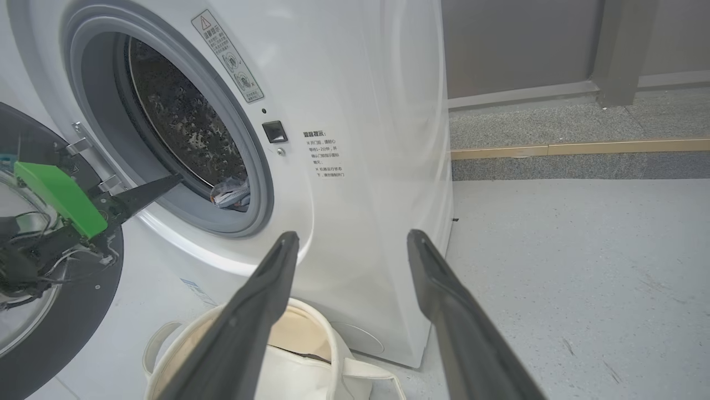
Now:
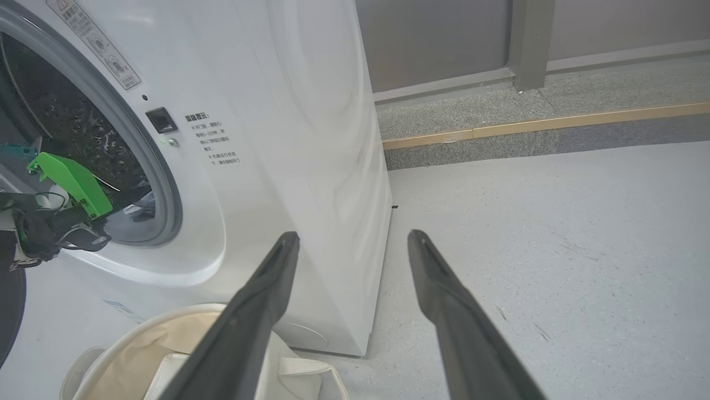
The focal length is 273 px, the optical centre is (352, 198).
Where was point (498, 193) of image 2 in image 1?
[572, 216]
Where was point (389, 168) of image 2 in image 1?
[453, 179]
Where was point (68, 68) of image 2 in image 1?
[200, 80]
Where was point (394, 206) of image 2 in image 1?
[454, 219]
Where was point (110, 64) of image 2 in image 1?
[238, 79]
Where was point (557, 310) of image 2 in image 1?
[633, 352]
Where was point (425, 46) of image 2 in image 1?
[500, 55]
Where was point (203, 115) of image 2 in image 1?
[320, 133]
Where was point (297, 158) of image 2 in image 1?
[389, 173]
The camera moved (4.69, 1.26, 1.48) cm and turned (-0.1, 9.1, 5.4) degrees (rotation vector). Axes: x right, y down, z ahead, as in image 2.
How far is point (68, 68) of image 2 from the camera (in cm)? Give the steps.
Same point in image 1: (200, 80)
Lens distortion: too large to triangulate
Depth by eye ≈ 22.6 cm
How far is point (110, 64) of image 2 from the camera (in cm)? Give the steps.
Same point in image 1: (238, 79)
Lens distortion: too large to triangulate
Depth by eye ≈ 22.1 cm
